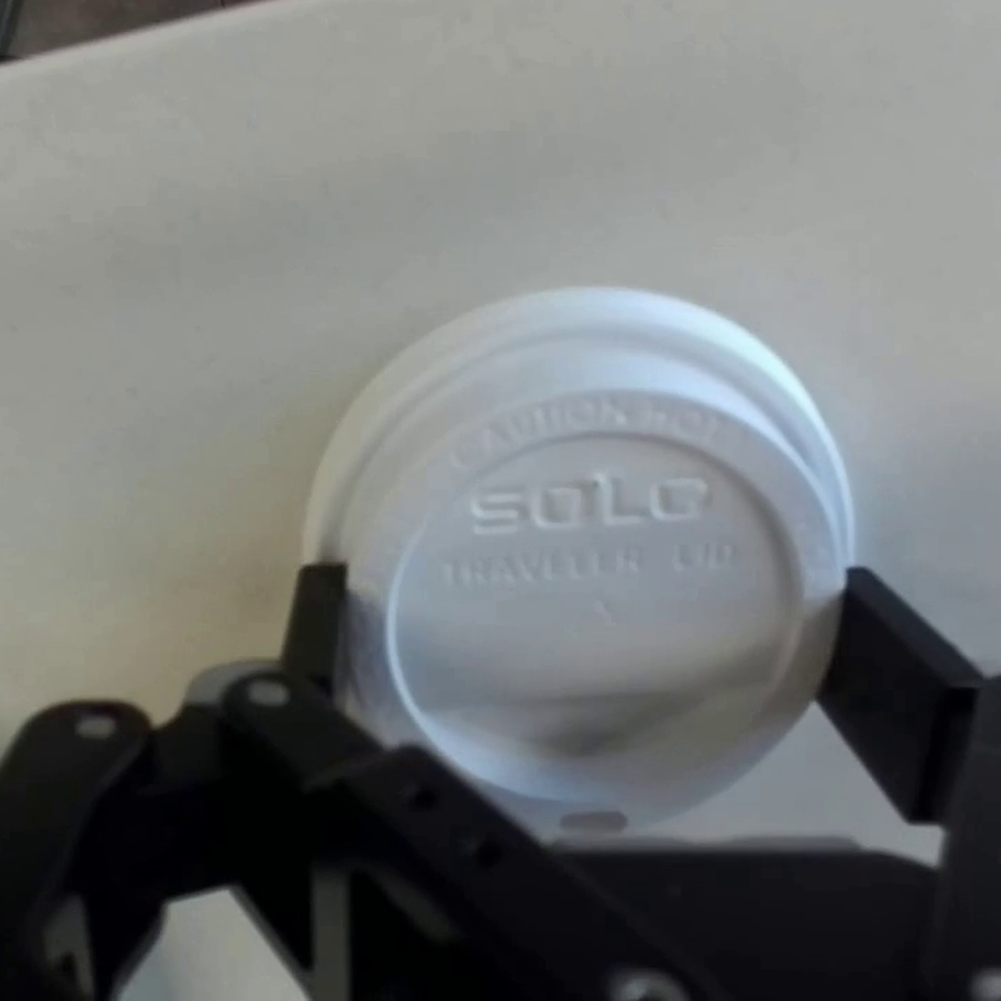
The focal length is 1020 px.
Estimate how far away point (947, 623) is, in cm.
17.6
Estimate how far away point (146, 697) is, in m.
0.18
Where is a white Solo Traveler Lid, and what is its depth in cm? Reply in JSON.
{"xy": [591, 556], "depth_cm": 14.9}
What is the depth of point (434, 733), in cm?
16.0
